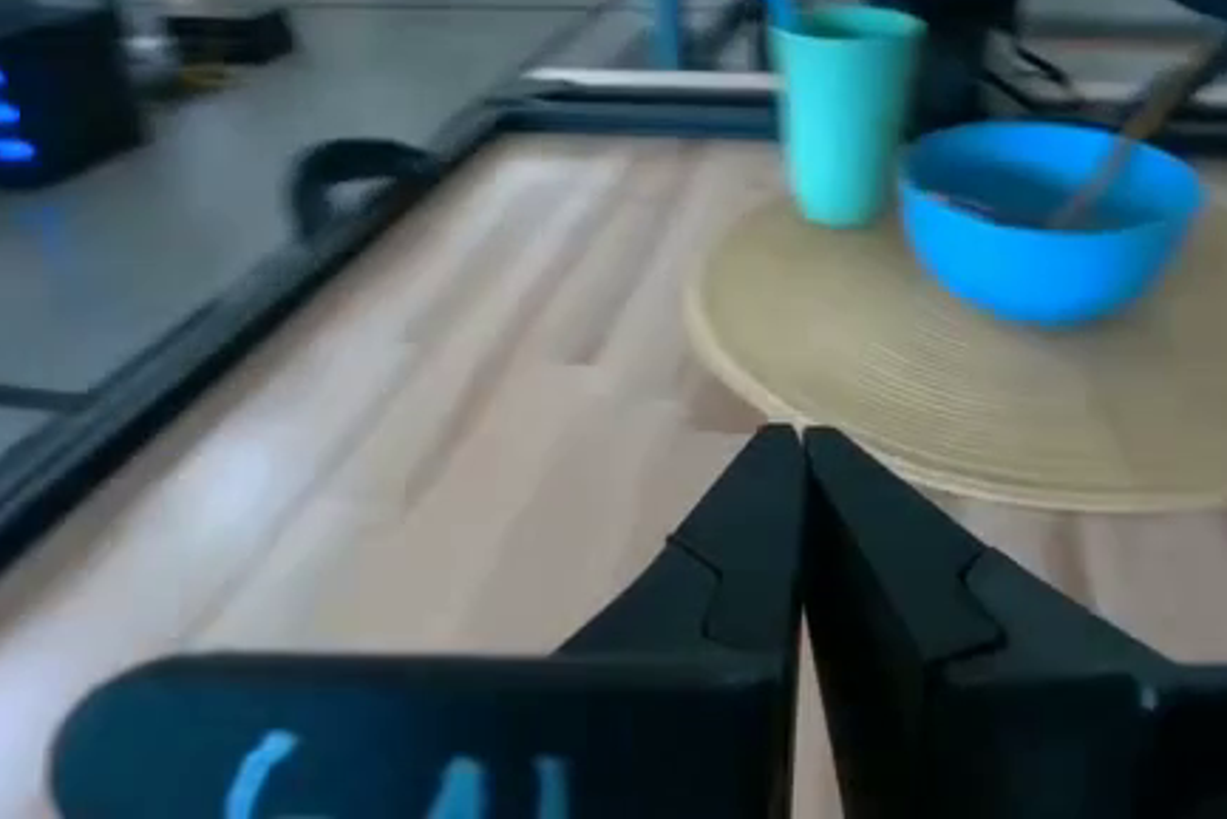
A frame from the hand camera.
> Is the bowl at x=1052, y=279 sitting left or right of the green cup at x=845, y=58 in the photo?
right
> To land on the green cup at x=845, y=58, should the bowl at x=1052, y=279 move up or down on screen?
up
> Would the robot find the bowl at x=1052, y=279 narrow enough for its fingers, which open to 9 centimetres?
Nope.
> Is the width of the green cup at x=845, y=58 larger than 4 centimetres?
Yep.
